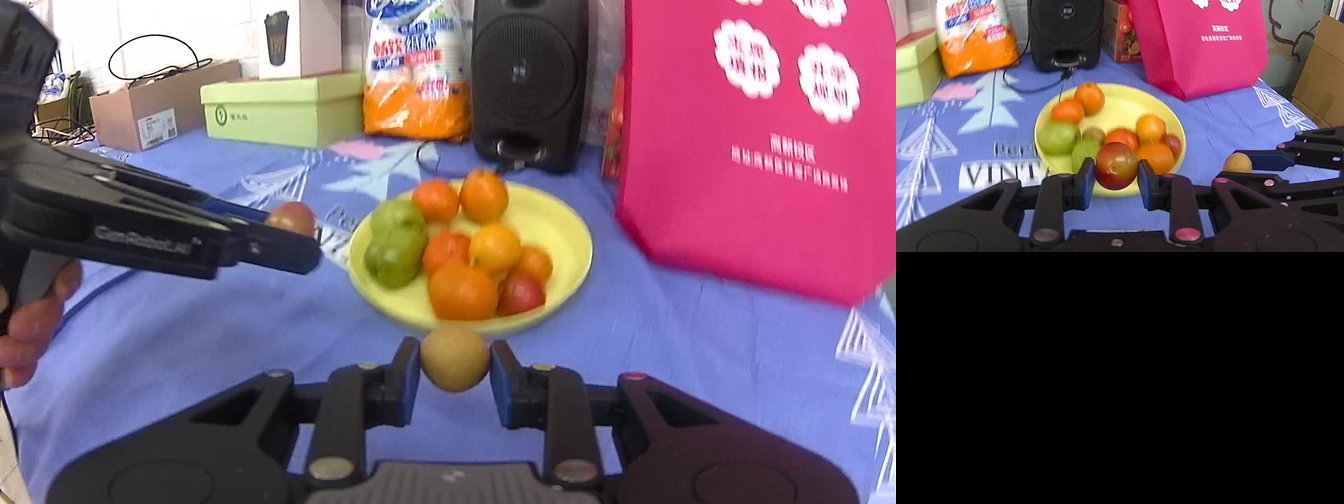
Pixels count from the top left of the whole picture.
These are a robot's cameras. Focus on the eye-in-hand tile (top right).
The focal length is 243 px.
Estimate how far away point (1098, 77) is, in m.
0.409
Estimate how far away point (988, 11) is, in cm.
35.0
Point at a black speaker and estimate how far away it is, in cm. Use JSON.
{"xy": [1066, 5], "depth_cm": 35.4}
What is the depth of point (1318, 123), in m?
0.820
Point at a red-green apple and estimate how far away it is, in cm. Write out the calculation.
Location: (1116, 166)
Endpoints: (1116, 141), (1116, 190)
Apparent size = 190 - 141 = 49 px
True size ≈ 3.1 cm
Distance = focal length · true size / apparent size = 243 · 3.1 / 49 = 15.4 cm
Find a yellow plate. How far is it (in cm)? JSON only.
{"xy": [1130, 96], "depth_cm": 36.0}
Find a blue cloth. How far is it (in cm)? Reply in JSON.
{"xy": [945, 144], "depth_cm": 24.8}
